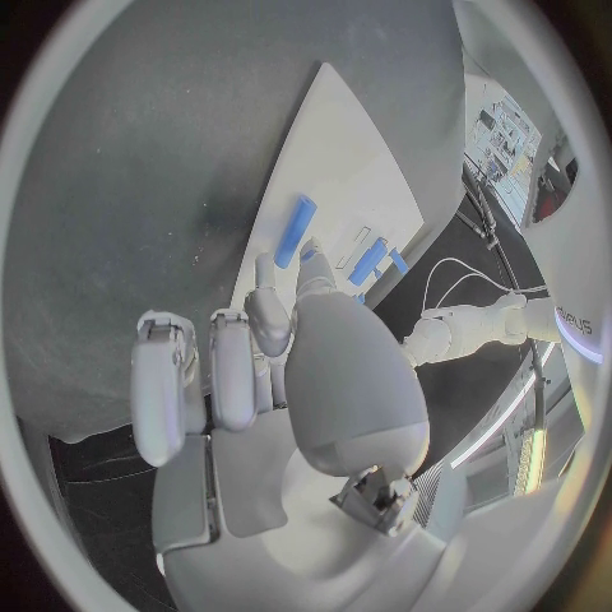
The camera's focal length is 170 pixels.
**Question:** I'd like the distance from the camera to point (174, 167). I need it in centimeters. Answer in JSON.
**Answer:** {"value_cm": 6.2}

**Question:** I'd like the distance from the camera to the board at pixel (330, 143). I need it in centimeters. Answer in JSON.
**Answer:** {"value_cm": 9.7}

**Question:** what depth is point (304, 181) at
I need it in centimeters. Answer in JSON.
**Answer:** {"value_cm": 11.1}

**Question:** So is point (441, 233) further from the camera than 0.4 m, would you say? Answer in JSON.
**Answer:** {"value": true}

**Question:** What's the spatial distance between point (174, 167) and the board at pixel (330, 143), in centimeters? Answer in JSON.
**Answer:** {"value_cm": 9.8}

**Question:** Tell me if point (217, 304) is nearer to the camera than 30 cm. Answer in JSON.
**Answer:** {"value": true}

